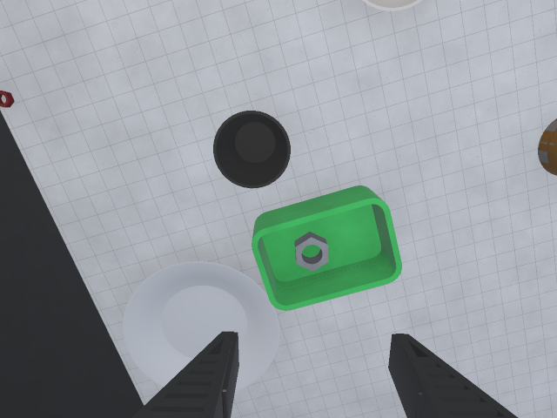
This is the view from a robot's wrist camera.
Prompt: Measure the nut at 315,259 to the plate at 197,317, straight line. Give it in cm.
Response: The distance is about 17 centimetres.

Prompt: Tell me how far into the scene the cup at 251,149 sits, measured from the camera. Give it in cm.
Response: Looks like 43 centimetres.

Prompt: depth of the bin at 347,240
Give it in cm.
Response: I'd estimate 46 centimetres.

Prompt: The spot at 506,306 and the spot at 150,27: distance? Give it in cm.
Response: The distance is about 55 centimetres.

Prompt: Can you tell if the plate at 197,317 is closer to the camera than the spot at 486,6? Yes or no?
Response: No.

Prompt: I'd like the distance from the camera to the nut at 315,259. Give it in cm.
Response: Looks like 46 centimetres.

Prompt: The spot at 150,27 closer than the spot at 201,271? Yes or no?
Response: Yes.

